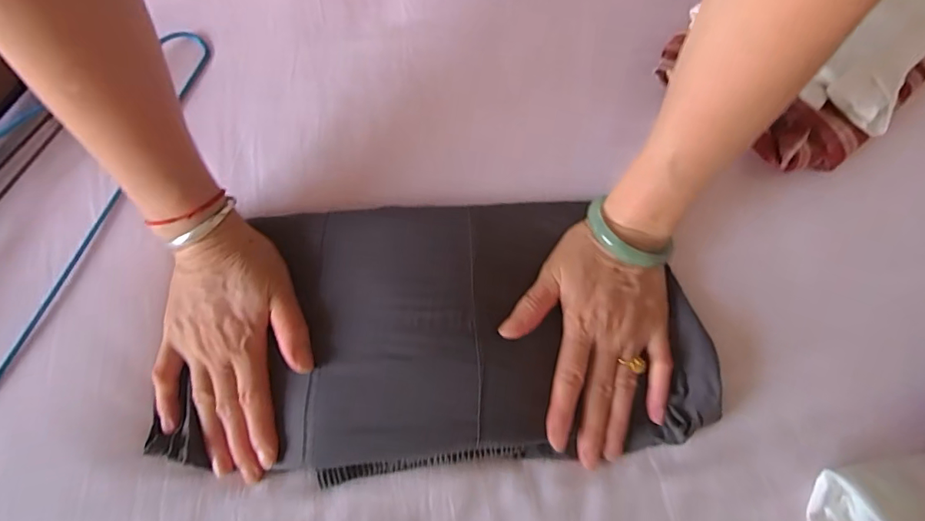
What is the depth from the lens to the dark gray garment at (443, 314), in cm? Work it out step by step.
Edge pixels: (149, 430), (722, 385)
Actual size across the view ≈ 41.0 cm
Size in pixels = √((722 - 149)² + (430 - 385)²) = 575 px
Focal length ≈ 490 px
Distance from the camera = focal length × actual size / size in pixels = 490 × 41.0 / 575 = 34.9 cm
